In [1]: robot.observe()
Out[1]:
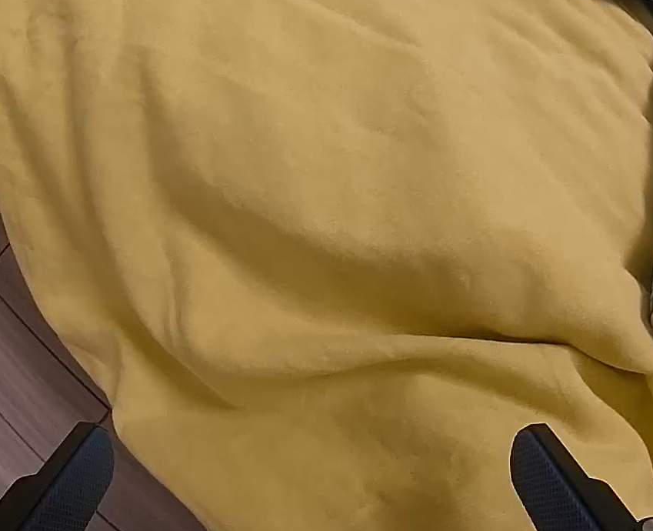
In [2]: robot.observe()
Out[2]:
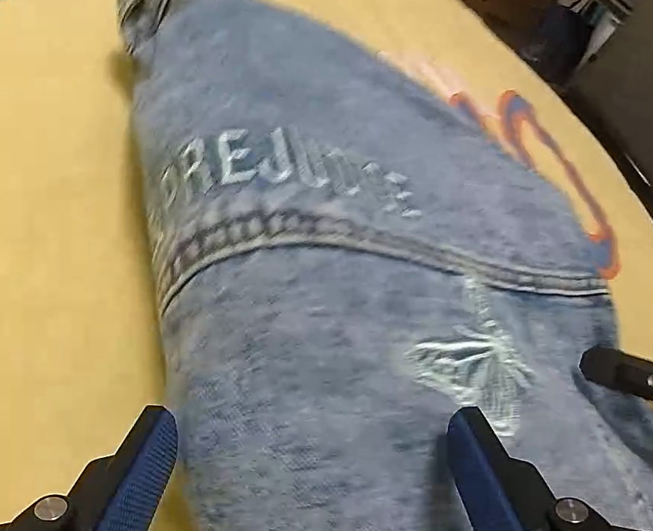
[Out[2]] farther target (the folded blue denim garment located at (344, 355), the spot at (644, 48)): spot at (644, 48)
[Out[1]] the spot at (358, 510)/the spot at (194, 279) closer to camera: spot at (358, 510)
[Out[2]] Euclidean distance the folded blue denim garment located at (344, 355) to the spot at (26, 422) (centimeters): 12.6
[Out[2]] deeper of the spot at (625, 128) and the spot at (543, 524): spot at (625, 128)
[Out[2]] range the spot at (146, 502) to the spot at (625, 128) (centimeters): 124.1
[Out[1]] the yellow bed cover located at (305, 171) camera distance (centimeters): 18.2
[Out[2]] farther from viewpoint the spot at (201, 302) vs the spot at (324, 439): spot at (201, 302)
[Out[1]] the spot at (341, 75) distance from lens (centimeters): 18.8
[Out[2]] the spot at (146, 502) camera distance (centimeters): 8.8
